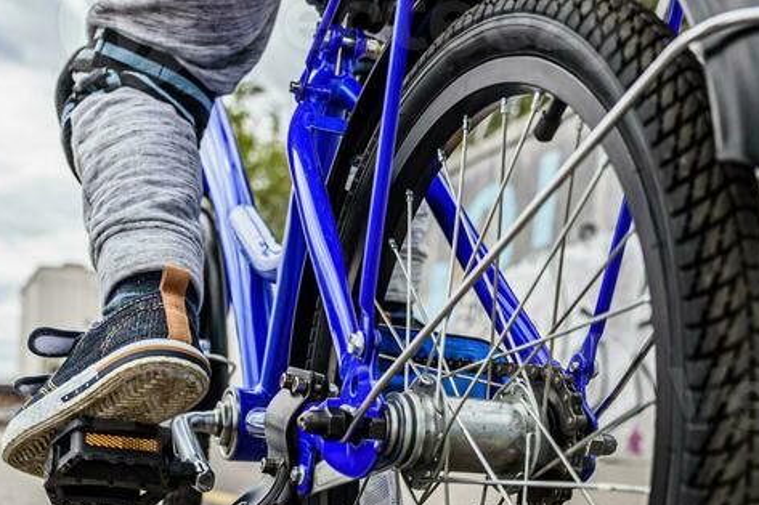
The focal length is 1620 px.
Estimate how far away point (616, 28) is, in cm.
80.4
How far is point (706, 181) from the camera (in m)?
0.751
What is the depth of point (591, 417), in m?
1.002
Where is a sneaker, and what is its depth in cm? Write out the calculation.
Pixel: (113, 372)
Edges: (2, 446), (193, 318)
Apparent span = sqrt((193 - 2)^2 + (446 - 318)^2) = 230 px
Physical span ≈ 15.5 cm
Depth = focal length * physical span / apparent span = 1620 * 15.5 / 230 = 109.2 cm
